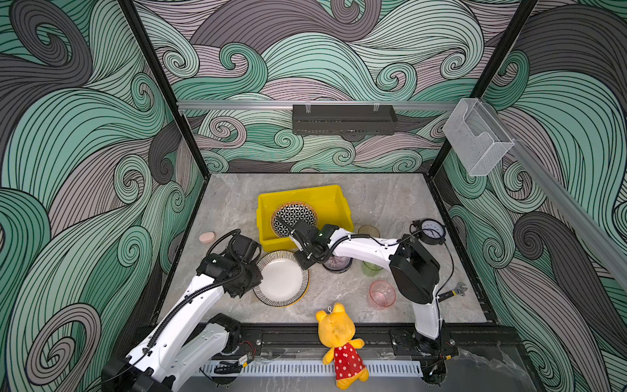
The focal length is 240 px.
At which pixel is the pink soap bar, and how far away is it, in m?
(203, 238), 0.979 m
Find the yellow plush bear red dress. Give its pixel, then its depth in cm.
(337, 330), 70.3 cm
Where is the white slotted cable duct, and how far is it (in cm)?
(393, 368), 71.2 cm
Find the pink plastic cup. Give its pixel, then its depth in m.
(381, 296), 0.837 m
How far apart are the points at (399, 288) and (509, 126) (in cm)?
69.7
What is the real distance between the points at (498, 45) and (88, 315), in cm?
147.4
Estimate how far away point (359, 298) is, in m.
0.842
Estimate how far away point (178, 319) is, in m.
0.445
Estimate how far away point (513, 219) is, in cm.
78.7
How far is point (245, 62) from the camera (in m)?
0.863
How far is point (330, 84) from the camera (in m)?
0.918
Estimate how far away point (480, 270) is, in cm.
93.3
